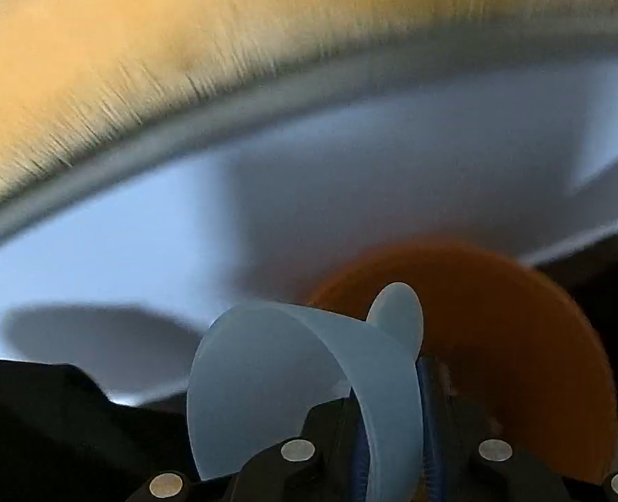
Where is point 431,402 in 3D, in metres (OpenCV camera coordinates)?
(0.028, 0.035, 0.092)

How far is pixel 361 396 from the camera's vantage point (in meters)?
0.090

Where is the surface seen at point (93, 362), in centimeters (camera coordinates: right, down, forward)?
(-20.0, 9.5, 34.3)

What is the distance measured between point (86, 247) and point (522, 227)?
373mm

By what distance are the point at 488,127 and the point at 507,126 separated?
1.6 cm

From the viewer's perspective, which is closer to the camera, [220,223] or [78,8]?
[78,8]

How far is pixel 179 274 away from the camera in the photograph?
0.915 ft

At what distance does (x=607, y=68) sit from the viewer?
0.202 metres

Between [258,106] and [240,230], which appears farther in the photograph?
[240,230]

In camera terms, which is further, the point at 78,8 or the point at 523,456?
the point at 78,8

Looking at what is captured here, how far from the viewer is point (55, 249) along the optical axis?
0.214 m

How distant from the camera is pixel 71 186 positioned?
15.2 centimetres

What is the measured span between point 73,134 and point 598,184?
0.424m

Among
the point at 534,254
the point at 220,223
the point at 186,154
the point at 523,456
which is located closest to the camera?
the point at 523,456

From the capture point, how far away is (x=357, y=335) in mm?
106

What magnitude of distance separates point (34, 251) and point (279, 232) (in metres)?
0.155

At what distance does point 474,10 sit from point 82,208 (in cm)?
19.6

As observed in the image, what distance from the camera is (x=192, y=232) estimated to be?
9.73 inches

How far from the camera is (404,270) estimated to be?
0.312 meters

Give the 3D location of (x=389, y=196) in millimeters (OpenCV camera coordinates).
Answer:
(52, -36, 275)

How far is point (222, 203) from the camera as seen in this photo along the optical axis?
0.767 feet

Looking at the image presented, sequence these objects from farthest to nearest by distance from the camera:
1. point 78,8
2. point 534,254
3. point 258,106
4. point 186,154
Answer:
1. point 534,254
2. point 186,154
3. point 258,106
4. point 78,8

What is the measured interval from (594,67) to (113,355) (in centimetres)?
42.6
